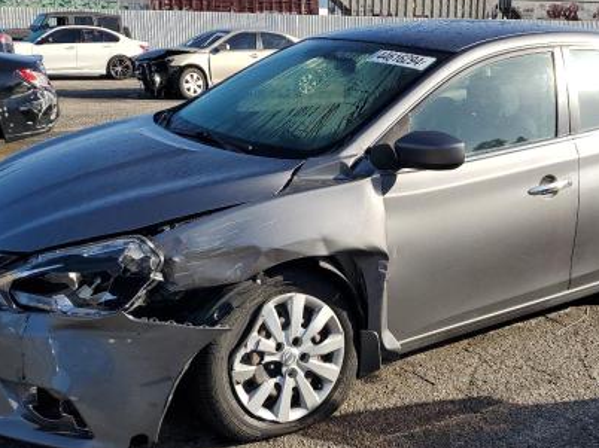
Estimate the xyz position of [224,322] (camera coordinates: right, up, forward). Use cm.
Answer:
(-27, -36, 305)

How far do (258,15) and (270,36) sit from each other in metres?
15.0

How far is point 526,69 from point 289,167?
142 cm

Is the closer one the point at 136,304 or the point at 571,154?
the point at 136,304

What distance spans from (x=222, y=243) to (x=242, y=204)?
0.19 metres

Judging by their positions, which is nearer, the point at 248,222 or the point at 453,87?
the point at 248,222

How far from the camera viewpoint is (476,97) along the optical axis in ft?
12.5

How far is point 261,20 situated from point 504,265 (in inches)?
1149

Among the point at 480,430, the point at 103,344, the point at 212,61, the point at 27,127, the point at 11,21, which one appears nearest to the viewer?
the point at 103,344

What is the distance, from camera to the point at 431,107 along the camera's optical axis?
365 cm

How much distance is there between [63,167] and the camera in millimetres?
3658

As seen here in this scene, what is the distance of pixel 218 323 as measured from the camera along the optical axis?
304 centimetres

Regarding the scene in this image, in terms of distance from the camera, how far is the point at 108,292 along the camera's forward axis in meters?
2.94

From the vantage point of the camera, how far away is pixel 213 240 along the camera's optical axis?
304 centimetres

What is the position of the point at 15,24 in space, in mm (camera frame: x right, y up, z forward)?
(-9957, 7022, 29880)

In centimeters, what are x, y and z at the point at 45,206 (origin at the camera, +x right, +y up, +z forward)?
(-97, 7, 324)

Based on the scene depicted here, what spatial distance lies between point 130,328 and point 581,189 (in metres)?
2.34

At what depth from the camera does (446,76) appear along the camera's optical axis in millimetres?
3704

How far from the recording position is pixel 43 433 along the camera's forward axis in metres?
2.96

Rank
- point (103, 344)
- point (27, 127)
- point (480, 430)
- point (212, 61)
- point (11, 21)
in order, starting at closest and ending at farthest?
point (103, 344) < point (480, 430) < point (27, 127) < point (212, 61) < point (11, 21)

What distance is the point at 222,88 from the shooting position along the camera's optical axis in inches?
181

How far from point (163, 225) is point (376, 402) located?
1.31 m

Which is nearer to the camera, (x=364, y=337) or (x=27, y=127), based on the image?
(x=364, y=337)
